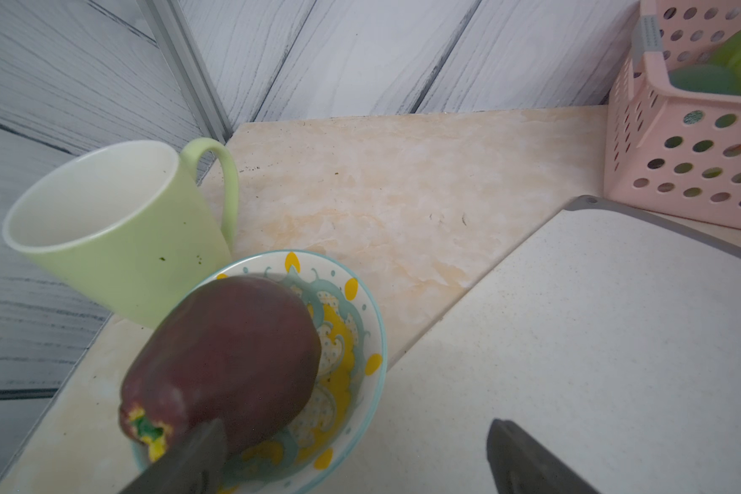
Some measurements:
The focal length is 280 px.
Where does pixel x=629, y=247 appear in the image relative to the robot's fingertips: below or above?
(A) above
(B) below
(A) above
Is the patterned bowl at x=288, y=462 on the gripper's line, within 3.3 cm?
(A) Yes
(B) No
(B) No
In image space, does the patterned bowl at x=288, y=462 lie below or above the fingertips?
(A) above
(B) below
(B) below
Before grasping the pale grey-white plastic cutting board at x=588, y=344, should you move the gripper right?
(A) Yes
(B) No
(A) Yes
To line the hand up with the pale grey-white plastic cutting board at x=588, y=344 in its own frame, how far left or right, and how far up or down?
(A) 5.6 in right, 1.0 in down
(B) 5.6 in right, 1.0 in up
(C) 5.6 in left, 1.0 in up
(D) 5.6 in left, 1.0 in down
(A) 5.6 in right, 1.0 in down
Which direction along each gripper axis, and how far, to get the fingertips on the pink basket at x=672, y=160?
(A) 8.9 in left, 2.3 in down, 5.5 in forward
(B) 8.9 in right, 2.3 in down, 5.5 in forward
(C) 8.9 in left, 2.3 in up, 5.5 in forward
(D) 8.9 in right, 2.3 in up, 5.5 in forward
(D) 8.9 in right, 2.3 in up, 5.5 in forward
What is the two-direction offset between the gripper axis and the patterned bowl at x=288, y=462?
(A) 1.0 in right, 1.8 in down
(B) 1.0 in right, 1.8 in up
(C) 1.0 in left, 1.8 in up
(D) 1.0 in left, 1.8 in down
(D) 1.0 in left, 1.8 in down
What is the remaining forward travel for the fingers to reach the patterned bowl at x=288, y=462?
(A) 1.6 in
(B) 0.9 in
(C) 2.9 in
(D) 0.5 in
(D) 0.5 in
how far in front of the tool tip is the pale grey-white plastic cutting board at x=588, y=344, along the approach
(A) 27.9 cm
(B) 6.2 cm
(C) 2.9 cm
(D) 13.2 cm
(B) 6.2 cm
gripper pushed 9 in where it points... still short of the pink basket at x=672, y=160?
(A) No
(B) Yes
(A) No
